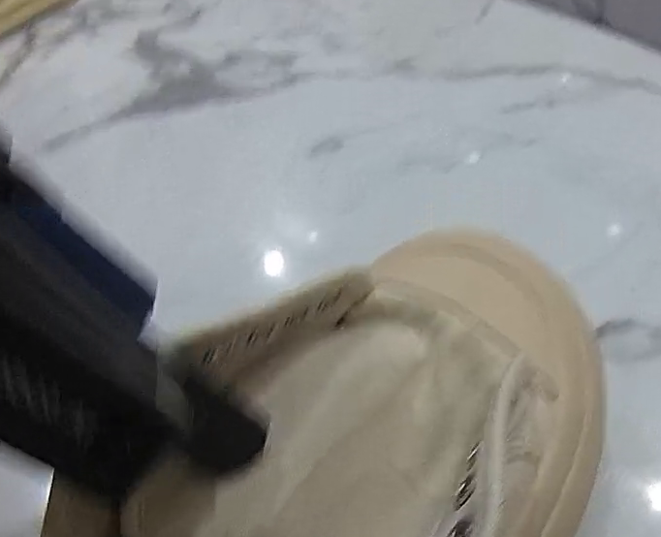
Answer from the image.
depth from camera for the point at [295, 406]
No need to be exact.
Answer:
8 in
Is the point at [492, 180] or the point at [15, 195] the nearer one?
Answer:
The point at [15, 195]
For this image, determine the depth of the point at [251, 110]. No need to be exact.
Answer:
17 in
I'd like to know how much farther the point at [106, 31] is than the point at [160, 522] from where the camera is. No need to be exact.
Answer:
16 in
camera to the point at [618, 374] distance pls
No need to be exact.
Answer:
11 in
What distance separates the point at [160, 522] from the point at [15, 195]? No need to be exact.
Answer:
4 in
